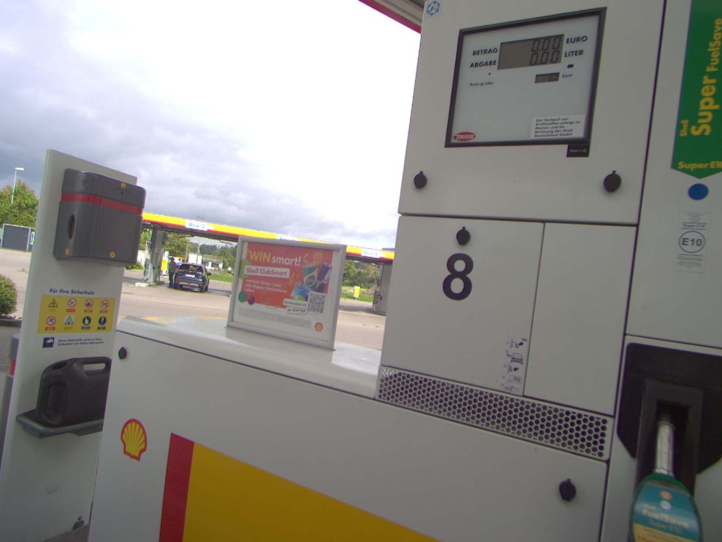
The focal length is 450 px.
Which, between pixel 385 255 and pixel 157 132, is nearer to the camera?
pixel 157 132

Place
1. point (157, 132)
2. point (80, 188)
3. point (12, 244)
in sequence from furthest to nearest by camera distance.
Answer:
point (12, 244) > point (157, 132) > point (80, 188)

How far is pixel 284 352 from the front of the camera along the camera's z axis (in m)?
9.08

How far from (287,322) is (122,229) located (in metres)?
14.9

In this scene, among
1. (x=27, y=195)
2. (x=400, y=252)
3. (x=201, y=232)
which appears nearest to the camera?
(x=201, y=232)

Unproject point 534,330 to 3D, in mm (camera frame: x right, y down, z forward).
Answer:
(10546, 3546, 27594)

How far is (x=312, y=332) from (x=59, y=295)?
872cm

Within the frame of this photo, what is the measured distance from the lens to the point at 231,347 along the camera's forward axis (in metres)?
8.79

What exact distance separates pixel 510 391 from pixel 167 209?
320 inches

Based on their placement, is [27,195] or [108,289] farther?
[27,195]

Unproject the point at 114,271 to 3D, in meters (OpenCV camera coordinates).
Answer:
(-1.22, 0.01, 2.16)

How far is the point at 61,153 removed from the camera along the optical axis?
189 cm

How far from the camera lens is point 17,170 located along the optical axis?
4550 cm

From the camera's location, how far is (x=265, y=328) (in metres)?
14.2

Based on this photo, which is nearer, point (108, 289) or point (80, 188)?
point (80, 188)

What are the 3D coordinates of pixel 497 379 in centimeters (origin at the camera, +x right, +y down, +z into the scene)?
(305, 234, 1003)

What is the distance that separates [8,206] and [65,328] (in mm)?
47197

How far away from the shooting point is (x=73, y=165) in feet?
6.49

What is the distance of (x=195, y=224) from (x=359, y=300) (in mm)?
23403

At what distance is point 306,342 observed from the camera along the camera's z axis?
491 inches

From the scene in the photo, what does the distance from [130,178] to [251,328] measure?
39.8ft

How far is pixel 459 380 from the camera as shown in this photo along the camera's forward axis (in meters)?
9.26

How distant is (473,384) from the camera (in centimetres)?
896
